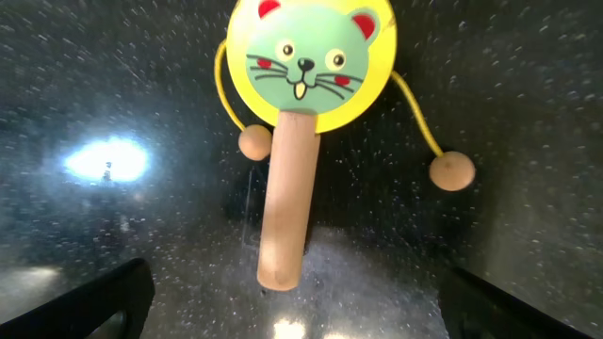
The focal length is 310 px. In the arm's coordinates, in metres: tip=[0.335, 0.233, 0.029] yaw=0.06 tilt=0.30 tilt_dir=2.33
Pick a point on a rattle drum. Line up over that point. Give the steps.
Rattle drum: pixel (303, 104)
Where the gripper would land: (300, 267)
Error right in the picture ≈ -0.001 m
Error up in the picture ≈ 0.051 m
Picture right, in the arm's axes = (cos(yaw), sin(yaw)) = (cos(0.06), sin(0.06)) = (0.998, 0.060)
Picture up, in the arm's axes = (-sin(yaw), cos(yaw)) = (-0.060, 0.998)
Move = error right × picture right + error up × picture up = -0.001 × (0.998, 0.060) + 0.051 × (-0.060, 0.998) = (-0.004, 0.051) m
Target = tip + move = (0.335, 0.233) + (-0.004, 0.051) = (0.331, 0.284) m
Distance to move = √((-0.004)² + 0.051²) = 0.051 m
Already lined up (within 0.02 m)? 0.051 ≥ 0.02, so no
